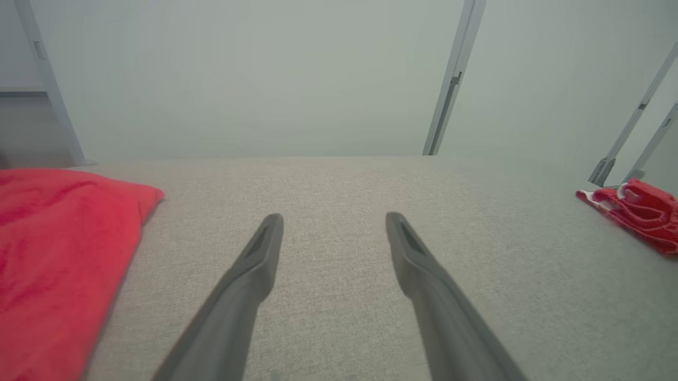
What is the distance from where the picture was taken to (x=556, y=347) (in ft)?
0.62

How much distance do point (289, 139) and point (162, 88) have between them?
0.32 metres

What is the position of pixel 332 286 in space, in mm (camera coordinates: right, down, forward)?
(-4, 66, 208)

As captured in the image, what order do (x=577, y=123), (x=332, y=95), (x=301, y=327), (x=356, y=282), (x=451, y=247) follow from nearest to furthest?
(x=301, y=327) < (x=356, y=282) < (x=451, y=247) < (x=332, y=95) < (x=577, y=123)

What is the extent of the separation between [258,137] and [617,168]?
5.136ft

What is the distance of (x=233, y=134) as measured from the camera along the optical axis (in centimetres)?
68.3

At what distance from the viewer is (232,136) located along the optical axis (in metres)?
0.69

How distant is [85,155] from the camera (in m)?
0.62

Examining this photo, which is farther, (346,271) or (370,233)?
(370,233)

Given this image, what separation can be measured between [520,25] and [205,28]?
836 mm

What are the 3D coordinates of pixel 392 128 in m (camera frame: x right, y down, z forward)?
(0.163, -0.226, 0.792)

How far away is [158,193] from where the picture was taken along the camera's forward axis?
0.27 metres

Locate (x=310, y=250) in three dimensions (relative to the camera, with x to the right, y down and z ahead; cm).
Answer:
(-2.6, 4.3, 23.8)

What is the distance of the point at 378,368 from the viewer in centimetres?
16.5

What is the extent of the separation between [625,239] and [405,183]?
29.2 centimetres

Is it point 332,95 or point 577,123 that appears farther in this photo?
point 577,123

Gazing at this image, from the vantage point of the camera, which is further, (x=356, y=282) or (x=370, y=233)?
(x=370, y=233)

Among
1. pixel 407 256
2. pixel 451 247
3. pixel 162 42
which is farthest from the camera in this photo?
pixel 162 42

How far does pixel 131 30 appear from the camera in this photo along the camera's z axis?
0.51m

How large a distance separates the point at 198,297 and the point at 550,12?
108.5 centimetres

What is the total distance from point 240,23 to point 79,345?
0.63 m

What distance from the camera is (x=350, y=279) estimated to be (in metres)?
0.22

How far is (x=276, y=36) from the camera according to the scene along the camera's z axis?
0.59m
